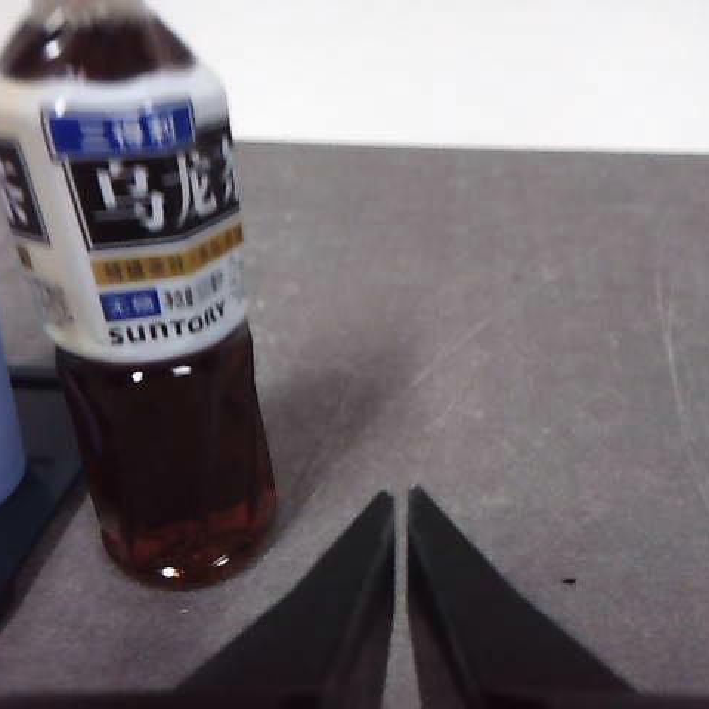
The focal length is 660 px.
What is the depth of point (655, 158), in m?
0.68
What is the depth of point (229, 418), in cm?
22.3
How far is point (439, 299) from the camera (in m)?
0.43
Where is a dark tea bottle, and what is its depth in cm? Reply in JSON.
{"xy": [105, 126], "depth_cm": 16.2}
